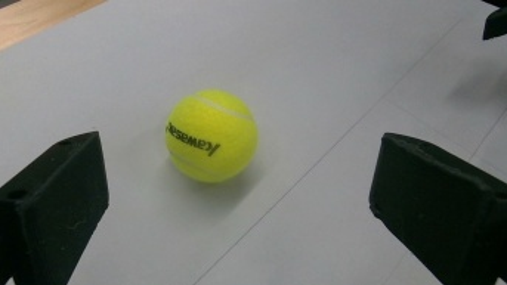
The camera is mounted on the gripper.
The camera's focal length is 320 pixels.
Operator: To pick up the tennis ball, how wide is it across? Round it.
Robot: I'd say 6 cm.
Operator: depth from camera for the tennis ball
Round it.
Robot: The camera is 20 cm from the tennis ball.
